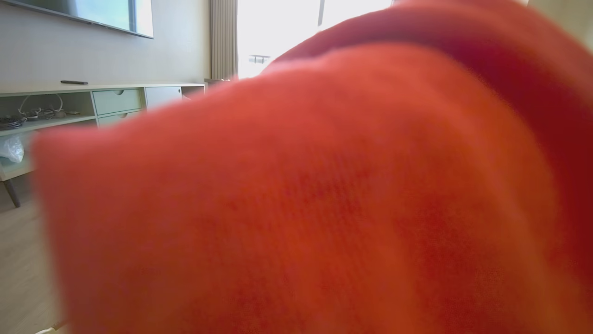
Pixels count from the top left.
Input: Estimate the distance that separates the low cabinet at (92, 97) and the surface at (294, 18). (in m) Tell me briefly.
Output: About 2.83 m apart.
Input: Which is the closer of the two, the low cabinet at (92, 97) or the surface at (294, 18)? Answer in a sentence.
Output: The low cabinet at (92, 97) sits closer.
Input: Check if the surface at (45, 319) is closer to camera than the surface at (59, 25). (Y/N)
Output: Y.
